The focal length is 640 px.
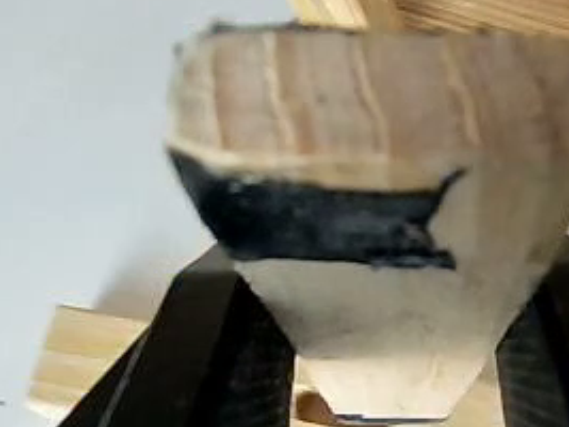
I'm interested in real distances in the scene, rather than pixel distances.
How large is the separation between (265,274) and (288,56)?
0.020 metres

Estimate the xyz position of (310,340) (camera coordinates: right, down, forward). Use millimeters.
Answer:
(3, 14, 73)

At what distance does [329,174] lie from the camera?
0.051 metres

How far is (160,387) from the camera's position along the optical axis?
2.56 inches

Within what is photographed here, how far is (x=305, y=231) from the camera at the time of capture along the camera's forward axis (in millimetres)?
56

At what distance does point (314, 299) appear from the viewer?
0.208 feet

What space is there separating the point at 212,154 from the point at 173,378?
0.025m

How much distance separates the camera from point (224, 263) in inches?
3.06

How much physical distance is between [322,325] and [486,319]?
0.056 ft

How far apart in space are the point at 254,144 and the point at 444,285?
0.86 inches

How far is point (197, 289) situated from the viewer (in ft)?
0.244

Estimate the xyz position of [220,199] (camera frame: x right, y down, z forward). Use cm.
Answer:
(-0.5, -0.1, 5.5)

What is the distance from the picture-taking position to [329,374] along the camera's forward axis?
0.085 metres

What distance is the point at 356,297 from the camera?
0.062 metres

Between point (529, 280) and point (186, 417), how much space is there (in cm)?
3.4

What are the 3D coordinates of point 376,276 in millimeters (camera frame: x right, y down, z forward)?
(8, 6, 58)

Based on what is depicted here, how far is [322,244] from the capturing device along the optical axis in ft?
0.185
